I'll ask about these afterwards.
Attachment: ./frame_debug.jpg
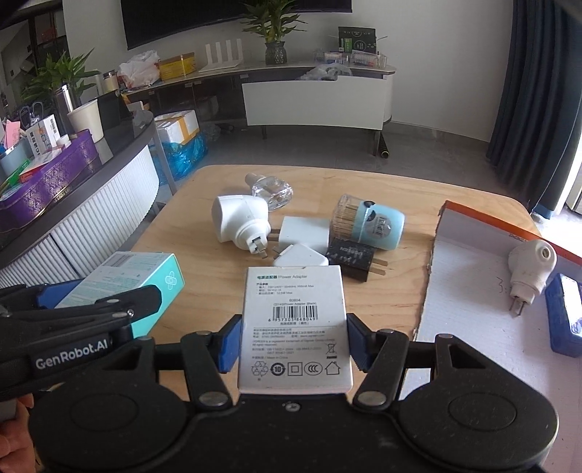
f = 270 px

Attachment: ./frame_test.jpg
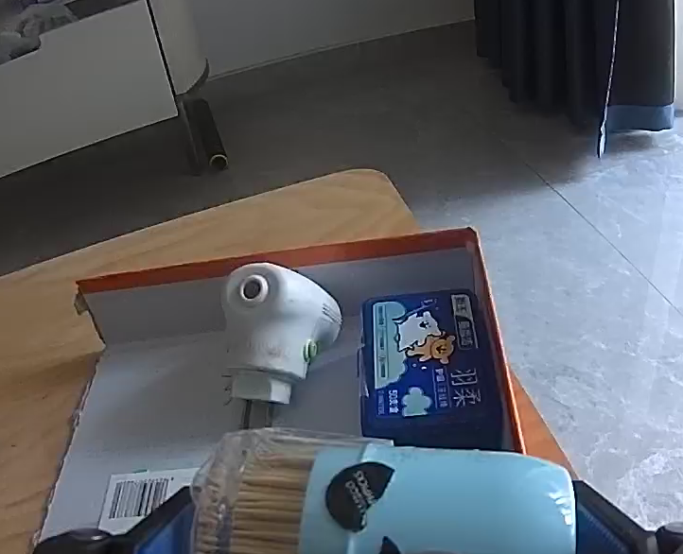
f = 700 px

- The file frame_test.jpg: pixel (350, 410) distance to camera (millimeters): 332
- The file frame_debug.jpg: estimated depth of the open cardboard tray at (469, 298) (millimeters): 226
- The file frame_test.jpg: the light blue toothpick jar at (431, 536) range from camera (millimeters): 105
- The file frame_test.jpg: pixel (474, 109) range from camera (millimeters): 1451
